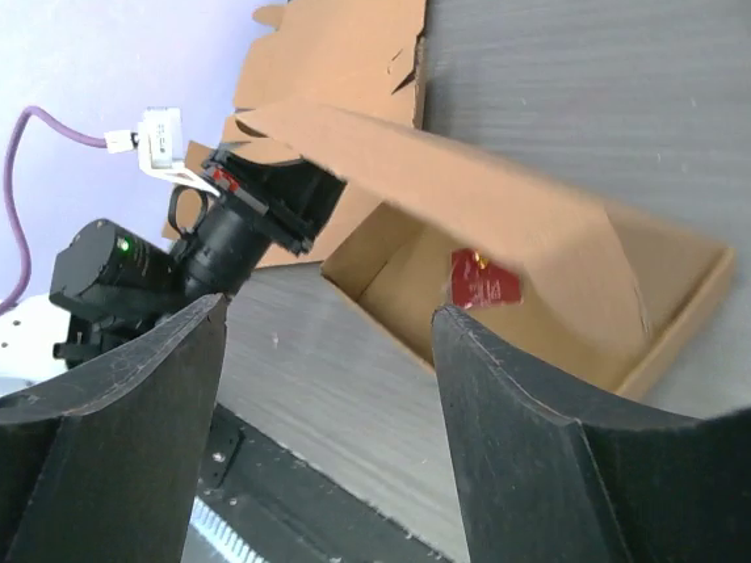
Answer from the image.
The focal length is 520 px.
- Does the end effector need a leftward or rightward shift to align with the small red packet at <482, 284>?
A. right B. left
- A.
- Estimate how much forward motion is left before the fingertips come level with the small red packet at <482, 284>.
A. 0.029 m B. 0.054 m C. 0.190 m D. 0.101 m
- C.
